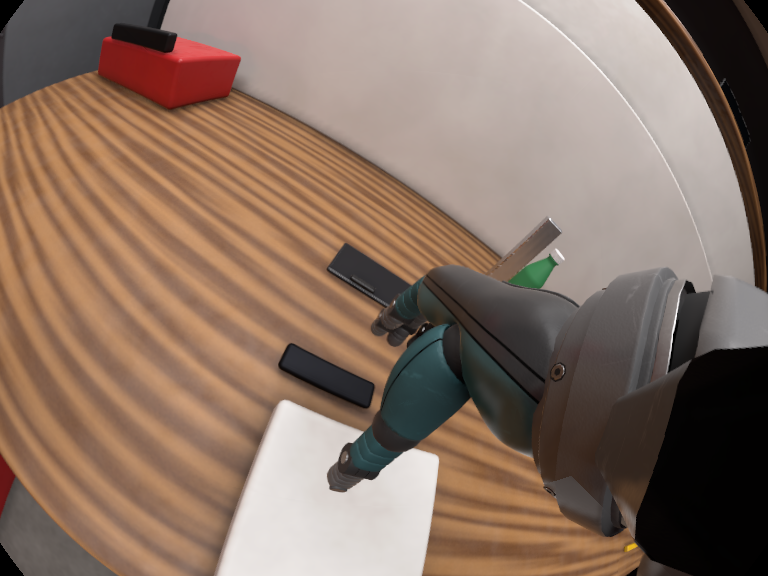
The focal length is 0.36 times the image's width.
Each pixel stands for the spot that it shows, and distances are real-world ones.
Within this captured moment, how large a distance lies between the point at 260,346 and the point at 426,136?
60.6 cm

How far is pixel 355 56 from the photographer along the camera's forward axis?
513 mm

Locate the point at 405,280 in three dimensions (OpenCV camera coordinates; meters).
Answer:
(0.036, -0.013, 0.466)

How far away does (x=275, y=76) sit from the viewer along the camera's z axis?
57.3 centimetres

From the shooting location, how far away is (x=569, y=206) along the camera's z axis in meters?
0.614

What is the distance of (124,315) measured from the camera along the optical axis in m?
0.194

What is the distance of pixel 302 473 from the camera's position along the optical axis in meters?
0.184

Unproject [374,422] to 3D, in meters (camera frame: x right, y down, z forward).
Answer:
(-0.004, 0.057, 0.108)

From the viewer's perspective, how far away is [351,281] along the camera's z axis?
38.6cm

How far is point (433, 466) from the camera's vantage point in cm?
24.5

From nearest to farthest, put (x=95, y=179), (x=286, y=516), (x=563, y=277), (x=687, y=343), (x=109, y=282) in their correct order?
(x=687, y=343), (x=286, y=516), (x=109, y=282), (x=95, y=179), (x=563, y=277)

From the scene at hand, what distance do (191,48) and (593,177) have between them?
1090 millimetres

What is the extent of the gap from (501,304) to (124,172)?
51.5 cm

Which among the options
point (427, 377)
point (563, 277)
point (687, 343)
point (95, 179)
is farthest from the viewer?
point (563, 277)

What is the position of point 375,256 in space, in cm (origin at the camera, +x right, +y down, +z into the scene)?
(-1.4, -5.3, 46.2)

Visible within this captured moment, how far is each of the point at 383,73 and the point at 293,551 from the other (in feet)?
2.705

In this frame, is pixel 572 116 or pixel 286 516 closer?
pixel 286 516

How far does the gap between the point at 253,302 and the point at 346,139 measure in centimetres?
55.7

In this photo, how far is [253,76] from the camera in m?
0.577

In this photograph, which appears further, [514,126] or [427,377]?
[514,126]

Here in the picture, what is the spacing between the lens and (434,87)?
0.530m

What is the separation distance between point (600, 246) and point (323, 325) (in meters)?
0.804

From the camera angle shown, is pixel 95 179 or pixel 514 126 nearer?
pixel 95 179
